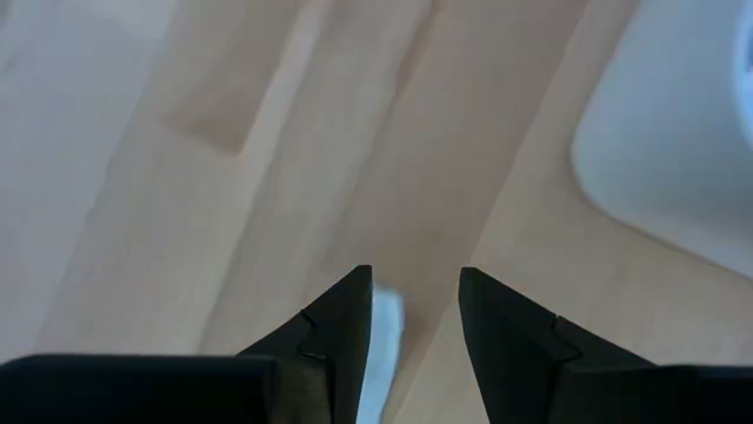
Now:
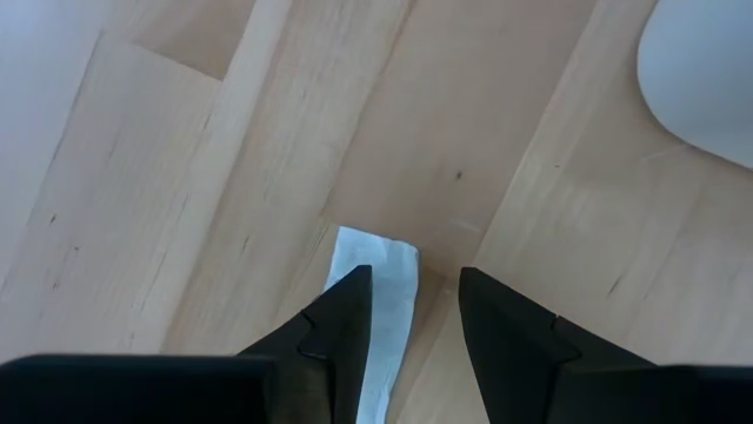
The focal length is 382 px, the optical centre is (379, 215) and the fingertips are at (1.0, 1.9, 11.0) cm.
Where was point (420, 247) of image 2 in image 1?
[405, 295]
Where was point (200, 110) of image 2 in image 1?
[219, 178]
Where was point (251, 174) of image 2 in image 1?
[263, 230]
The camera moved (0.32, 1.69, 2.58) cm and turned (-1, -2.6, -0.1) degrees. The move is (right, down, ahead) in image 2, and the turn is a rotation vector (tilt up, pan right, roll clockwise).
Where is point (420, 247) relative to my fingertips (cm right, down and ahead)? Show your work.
Match in image 1: (405, 295)
Lens distortion: small
With the camera's turn undone = (405, 295) rotated by (1, 2.6, 0.1) degrees = (422, 288)
Shift in y = 288 - 247 = 41 px
Pixels from centre = 288 - 215 = 73 px
Depth = (focal length * move down - pixels from centre * move ahead) / shift = (382 * 1.69 - 73 * 2.58) / 41 = (645.58 - 188.34) / 41 = 457.24 / 41 = 11.2 cm
Right of the camera = (x - centre x) * depth / focal length = (420 - 379) * 11.2 / 382 = 1.2 cm
Down from the camera = (y - centre y) * depth / focal length = (247 - 215) * 11.2 / 382 = 0.9 cm
From the fingertips = (right, down, depth) - fingertips = (1.2, 0.9, 11.2) - (1.0, 1.9, 11.0) = (0.2, -1.0, 0.2) cm
Between the fingers? maybe
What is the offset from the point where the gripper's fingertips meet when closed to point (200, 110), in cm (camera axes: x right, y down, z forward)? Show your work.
Match in image 1: (219, 178)
Lens distortion: small
With the camera's turn undone = (219, 178) rotated by (1, 2.6, 0.1) degrees = (239, 172)
Shift in y = 172 - 110 = 62 px
Pixels from centre = 172 - 215 = -43 px
Depth = (focal length * move down - pixels from centre * move ahead) / shift = (382 * 1.69 - (-43) * 2.58) / 62 = (645.58 - (-110.94)) / 62 = 756.52 / 62 = 12.2 cm
Right of the camera = (x - centre x) * depth / focal length = (200 - 379) * 12.2 / 382 = -5.7 cm
Down from the camera = (y - centre y) * depth / focal length = (110 - 215) * 12.2 / 382 = -3.4 cm
From the fingertips = (right, down, depth) - fingertips = (-5.7, -3.4, 12.2) - (1.0, 1.9, 11.0) = (-6.7, -5.3, 1.2) cm
Between the fingers? no
